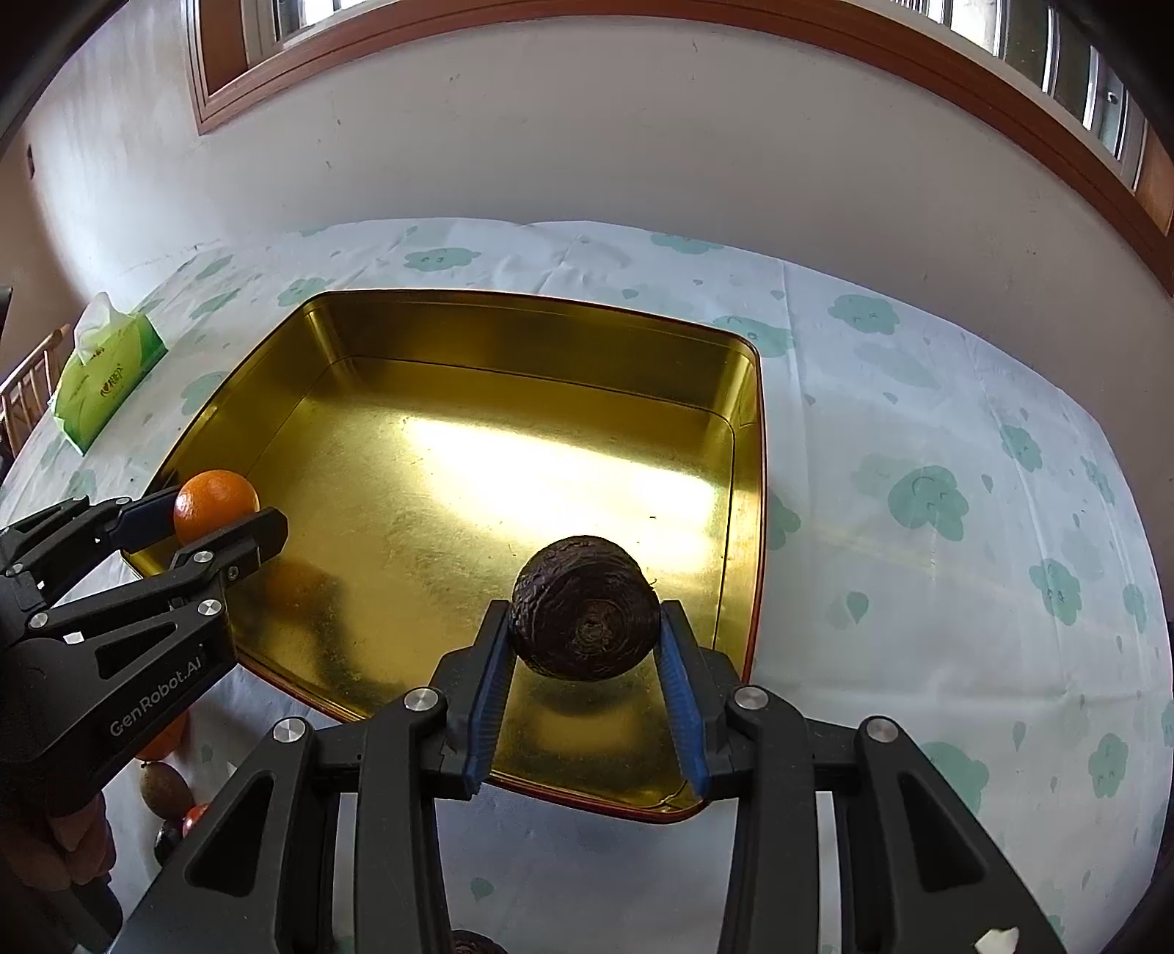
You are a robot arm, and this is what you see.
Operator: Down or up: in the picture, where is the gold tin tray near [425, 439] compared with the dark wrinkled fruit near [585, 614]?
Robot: up
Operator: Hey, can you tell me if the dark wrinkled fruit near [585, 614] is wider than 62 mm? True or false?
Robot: false
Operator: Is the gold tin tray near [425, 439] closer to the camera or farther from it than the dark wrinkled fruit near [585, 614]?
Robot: farther
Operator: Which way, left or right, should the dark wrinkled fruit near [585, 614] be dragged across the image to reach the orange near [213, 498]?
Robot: left
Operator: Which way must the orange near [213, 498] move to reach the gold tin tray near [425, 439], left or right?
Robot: right
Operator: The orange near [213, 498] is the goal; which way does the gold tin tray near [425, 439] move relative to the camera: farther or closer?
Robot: closer
